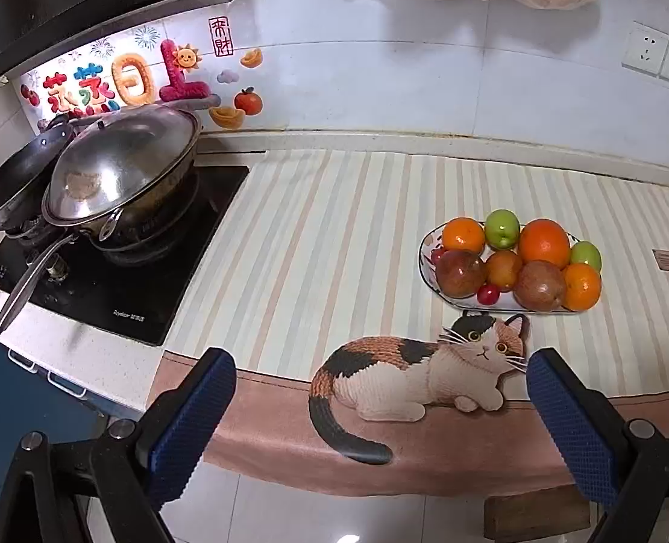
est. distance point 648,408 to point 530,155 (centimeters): 51.7
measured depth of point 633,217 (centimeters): 53.3
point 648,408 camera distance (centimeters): 33.2
